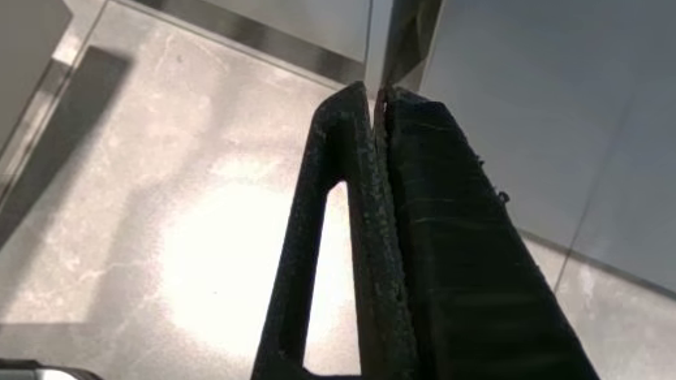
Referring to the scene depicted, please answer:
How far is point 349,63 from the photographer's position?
0.885m

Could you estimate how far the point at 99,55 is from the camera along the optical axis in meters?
0.904

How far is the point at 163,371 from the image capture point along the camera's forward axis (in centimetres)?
84.9

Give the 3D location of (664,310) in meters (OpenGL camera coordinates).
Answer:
(0.326, -0.119, -0.849)

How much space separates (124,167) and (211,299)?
16.9 centimetres

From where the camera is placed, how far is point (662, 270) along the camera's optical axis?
2.545 ft

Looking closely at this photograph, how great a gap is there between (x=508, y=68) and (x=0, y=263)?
1.973 feet

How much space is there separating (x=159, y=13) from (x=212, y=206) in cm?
22.3

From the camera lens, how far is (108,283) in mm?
864

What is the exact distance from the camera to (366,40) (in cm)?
76.1

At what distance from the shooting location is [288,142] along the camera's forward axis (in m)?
0.892

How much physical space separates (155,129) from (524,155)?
16.72 inches

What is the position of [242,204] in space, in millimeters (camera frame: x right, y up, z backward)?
(-99, -14, -877)

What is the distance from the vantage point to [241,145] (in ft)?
2.911

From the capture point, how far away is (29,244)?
34.29 inches

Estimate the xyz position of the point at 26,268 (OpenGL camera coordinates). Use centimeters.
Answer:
(-32.3, -8.1, -86.7)
